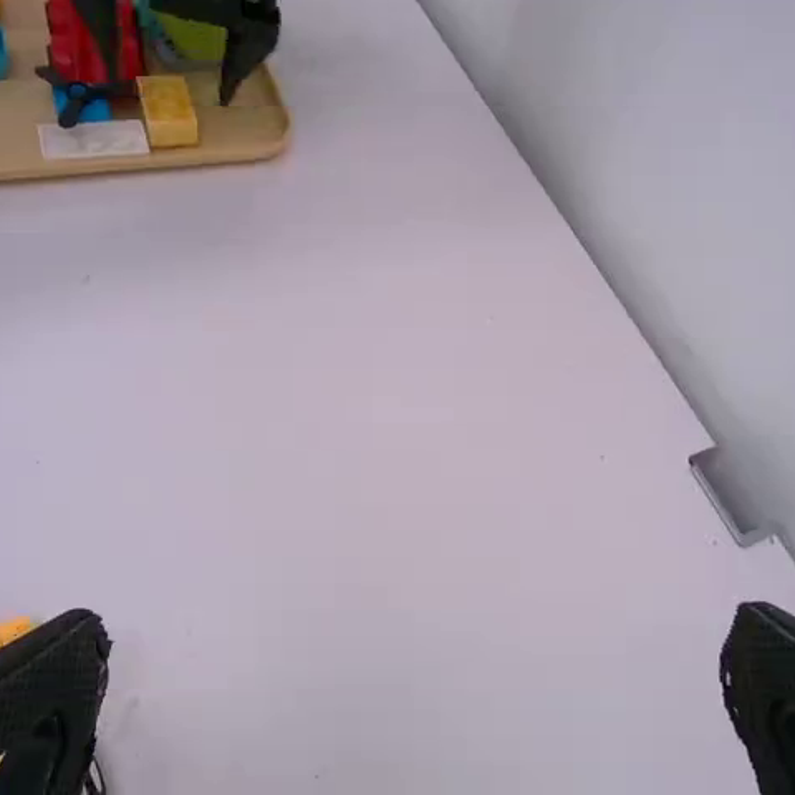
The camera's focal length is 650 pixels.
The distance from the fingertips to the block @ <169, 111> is 0.44 metres.
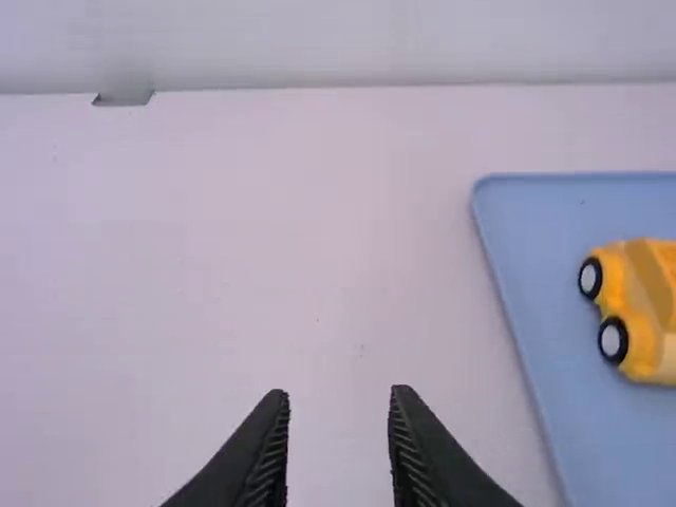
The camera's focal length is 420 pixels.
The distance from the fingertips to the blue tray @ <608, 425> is 0.21 metres.
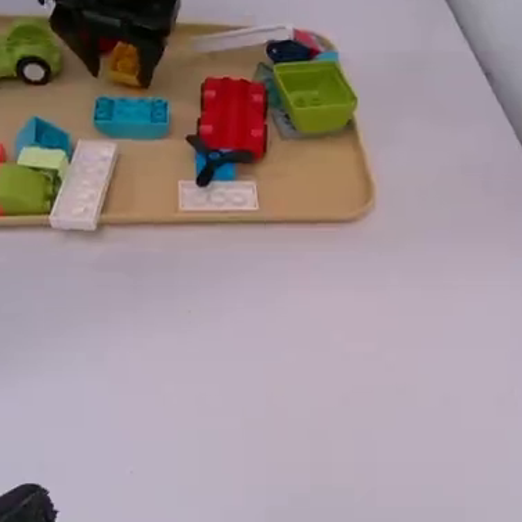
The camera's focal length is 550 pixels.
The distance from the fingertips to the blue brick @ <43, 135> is 0.45 metres.
